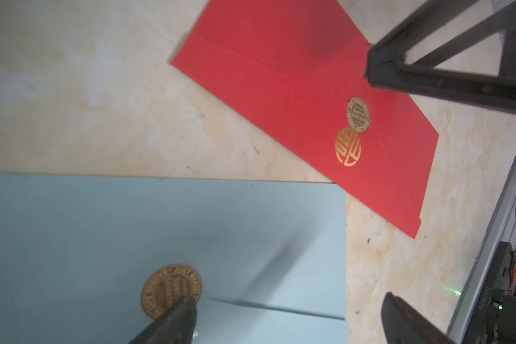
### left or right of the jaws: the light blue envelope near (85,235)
Left

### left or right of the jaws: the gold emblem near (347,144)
Right

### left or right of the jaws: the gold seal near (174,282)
Left

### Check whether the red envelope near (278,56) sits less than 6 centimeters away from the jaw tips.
No

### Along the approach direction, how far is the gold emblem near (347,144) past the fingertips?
3.0 inches

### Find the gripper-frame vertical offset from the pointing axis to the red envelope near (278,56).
3.9 inches up

